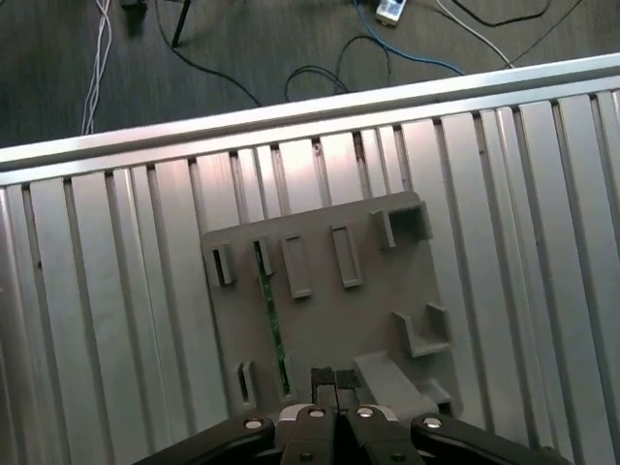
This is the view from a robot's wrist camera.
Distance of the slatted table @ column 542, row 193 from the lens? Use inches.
14.6 inches.
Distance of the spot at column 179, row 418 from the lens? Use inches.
14.0 inches.
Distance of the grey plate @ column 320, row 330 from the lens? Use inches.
13.9 inches.
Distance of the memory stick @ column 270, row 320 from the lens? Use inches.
13.0 inches.
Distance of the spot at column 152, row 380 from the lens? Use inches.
14.0 inches.
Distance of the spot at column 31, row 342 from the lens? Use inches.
14.0 inches.
